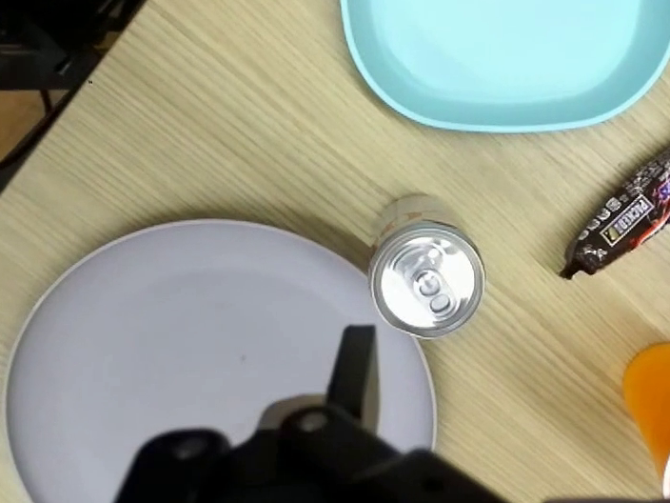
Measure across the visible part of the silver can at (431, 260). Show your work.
Real size ≈ 5.3 cm
Edges: (374, 301), (466, 236)
Size in the image = √((466 − 374)² + (301 − 236)²) = 113 px
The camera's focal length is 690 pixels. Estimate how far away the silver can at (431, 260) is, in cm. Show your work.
Distance = focal length × real size ÷ size in the image = 690 × 5.3 ÷ 113 = 32.4 cm
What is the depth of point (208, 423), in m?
0.447
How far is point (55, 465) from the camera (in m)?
0.441
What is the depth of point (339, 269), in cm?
41.8
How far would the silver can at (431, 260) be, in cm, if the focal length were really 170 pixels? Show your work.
Distance = focal length × real size ÷ size in the image = 170 × 5.3 ÷ 113 = 8.0 cm
